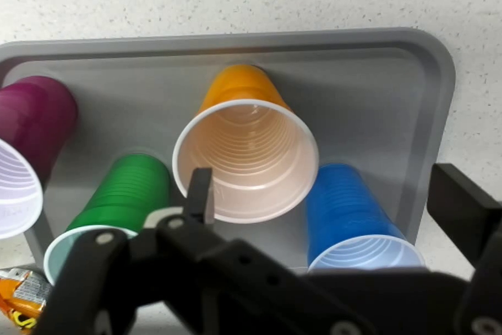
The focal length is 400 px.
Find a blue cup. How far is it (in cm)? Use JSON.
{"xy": [355, 238], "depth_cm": 29.1}
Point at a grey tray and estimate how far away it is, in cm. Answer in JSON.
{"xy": [363, 81], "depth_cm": 35.8}
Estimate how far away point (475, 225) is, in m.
0.13
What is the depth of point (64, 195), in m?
0.41
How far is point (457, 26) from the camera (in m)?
0.34
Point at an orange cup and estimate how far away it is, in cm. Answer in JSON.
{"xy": [245, 137], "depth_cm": 35.3}
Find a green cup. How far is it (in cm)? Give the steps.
Location: (130, 194)
Edges: (44, 269), (163, 164)
Apparent span = √((163 - 44)² + (269 - 164)²) = 159 px
Physical span ≈ 13.6 cm
Depth = focal length × physical span / apparent span = 400 × 13.6 / 159 = 34.2 cm
